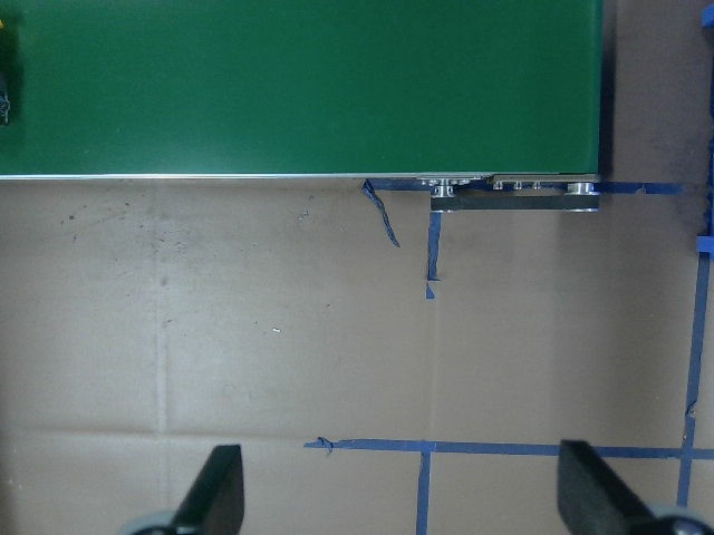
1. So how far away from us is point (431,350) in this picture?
471 mm.
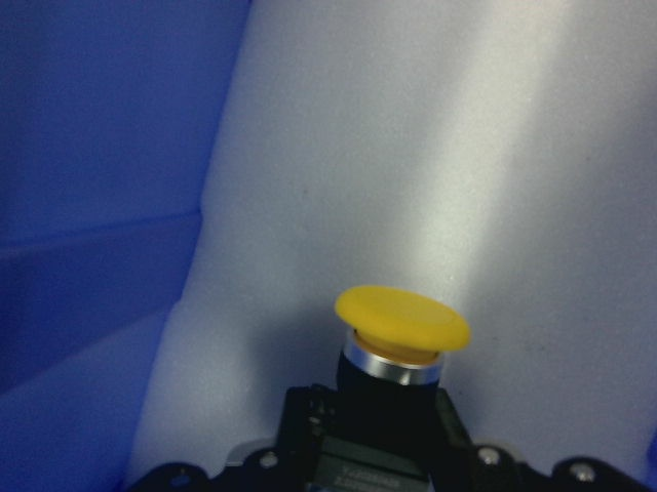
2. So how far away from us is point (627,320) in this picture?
160 mm.
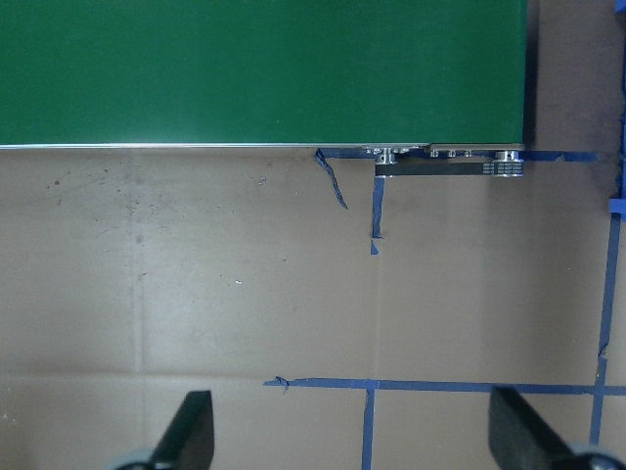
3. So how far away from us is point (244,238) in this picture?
466 mm.
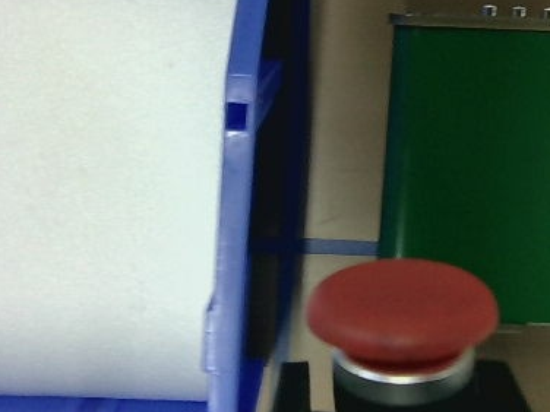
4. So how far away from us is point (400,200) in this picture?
334 mm.
